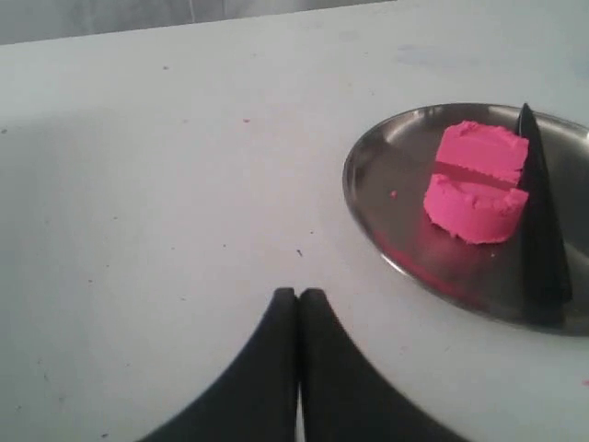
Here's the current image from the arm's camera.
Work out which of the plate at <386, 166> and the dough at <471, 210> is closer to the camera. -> the dough
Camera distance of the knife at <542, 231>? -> 336 mm
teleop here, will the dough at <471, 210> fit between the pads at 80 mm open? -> yes
